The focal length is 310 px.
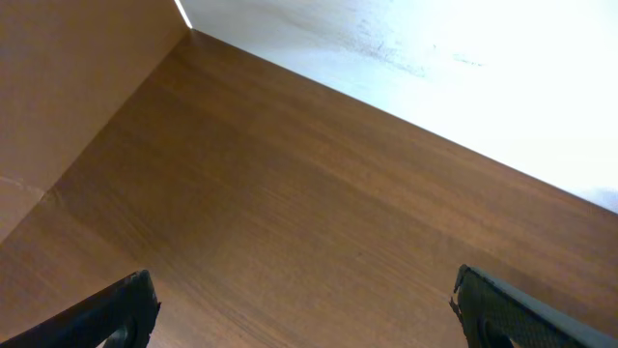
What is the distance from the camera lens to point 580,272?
1.448ft

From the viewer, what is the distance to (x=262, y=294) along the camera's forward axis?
1.514ft

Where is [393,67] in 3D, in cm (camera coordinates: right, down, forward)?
(12.1, -15.6, 45.5)

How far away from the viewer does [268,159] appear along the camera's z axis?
542mm

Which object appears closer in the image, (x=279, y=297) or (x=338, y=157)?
(x=279, y=297)

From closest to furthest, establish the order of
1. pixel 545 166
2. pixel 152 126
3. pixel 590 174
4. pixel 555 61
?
pixel 555 61 → pixel 590 174 → pixel 545 166 → pixel 152 126

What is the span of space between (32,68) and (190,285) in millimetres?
390

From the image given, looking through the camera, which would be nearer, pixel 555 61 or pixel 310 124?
pixel 555 61

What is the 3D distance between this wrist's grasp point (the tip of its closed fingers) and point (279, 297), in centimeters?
39.4

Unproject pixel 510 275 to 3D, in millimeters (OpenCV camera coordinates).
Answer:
(287, 144, 446)

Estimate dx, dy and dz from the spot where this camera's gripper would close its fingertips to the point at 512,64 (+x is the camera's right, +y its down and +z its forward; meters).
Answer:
(0.229, -0.158, 0.256)

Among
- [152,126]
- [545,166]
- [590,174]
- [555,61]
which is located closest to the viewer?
[555,61]

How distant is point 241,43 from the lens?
0.619 meters

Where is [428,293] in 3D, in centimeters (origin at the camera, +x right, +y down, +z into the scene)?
(16.8, 16.9, 44.6)

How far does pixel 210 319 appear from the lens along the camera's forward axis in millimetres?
454

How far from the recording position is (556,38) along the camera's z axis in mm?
302

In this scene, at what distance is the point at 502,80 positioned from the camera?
0.376m

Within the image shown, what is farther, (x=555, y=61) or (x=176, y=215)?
(x=176, y=215)

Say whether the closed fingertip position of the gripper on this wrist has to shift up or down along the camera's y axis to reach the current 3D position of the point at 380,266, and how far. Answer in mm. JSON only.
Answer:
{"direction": "down", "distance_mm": 102}

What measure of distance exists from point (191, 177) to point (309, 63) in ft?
0.943

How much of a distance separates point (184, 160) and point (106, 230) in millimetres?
169

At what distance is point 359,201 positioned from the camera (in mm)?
503

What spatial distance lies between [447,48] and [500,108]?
114mm

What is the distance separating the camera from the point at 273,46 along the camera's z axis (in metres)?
0.572

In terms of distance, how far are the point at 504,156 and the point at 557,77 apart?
0.582 feet

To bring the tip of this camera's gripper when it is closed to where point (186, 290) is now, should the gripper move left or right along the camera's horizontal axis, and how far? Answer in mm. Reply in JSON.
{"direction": "left", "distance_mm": 186}

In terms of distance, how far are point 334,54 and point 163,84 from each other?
350 millimetres
